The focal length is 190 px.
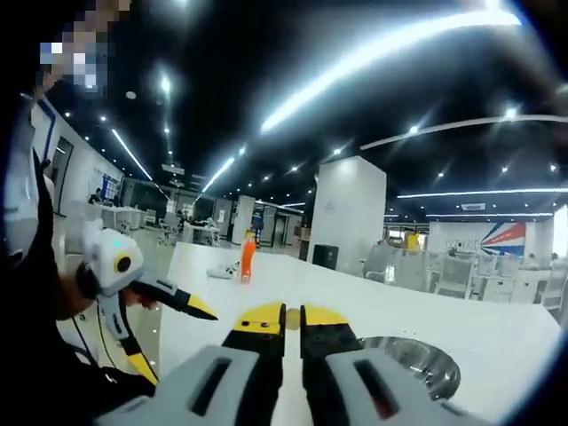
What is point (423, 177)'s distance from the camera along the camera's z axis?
360.6 centimetres

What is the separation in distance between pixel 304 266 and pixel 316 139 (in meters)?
2.62

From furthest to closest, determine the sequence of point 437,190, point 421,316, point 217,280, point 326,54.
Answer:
point 437,190 > point 326,54 > point 217,280 > point 421,316

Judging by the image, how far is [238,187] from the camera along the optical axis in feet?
18.22

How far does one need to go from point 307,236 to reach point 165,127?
13.694 ft

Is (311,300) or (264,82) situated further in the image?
(264,82)

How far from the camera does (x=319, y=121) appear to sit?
2801 millimetres

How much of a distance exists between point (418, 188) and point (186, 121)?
5.82 meters

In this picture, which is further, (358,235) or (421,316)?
(358,235)

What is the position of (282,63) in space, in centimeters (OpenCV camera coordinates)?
(-12.1, -187.3, 177.4)

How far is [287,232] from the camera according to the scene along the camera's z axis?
194.21 inches

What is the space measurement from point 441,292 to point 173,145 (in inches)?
244.58

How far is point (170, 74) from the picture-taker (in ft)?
6.03

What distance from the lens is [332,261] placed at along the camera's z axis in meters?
2.93

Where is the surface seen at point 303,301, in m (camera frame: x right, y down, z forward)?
(0.041, 0.337, 0.670)

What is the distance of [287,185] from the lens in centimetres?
527.8

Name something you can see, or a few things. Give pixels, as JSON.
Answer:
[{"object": "small candy", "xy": [292, 319]}]

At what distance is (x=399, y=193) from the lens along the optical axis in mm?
4804
